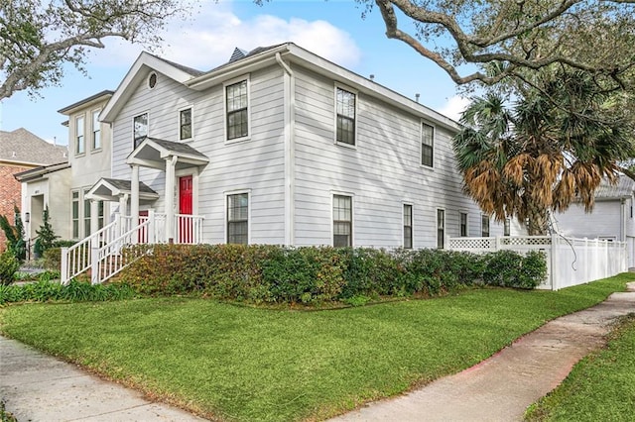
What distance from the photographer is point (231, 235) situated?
39.0 feet

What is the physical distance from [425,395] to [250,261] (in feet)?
17.2

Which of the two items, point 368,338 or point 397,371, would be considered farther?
point 368,338

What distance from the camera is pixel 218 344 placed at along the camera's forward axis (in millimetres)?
5832

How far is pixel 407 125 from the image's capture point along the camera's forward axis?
595 inches

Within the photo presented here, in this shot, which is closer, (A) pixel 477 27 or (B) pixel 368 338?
(B) pixel 368 338

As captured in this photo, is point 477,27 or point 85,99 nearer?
point 477,27

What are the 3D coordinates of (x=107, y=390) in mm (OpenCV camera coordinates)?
(-2007, 1722, 4395)

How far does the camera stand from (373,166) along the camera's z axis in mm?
13430

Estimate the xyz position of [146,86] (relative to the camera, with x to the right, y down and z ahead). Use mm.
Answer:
(-5473, -3981, 14695)

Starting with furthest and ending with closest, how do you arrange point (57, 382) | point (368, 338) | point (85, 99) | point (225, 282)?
point (85, 99) → point (225, 282) → point (368, 338) → point (57, 382)

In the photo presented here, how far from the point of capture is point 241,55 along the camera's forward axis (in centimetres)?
1427

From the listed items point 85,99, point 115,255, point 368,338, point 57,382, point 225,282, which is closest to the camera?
point 57,382

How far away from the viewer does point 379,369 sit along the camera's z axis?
4.92 meters

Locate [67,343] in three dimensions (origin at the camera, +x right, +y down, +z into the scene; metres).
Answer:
(-3.26, 1.73, 6.00)

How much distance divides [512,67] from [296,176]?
5.06 meters

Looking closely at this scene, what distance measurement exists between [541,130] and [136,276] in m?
12.3

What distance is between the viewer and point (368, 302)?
943cm

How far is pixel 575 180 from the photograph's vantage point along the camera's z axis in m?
13.9

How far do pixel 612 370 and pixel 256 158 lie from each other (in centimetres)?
850

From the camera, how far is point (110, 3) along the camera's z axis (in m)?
12.8

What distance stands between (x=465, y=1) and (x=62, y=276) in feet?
35.3

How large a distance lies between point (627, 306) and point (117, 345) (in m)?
10.8
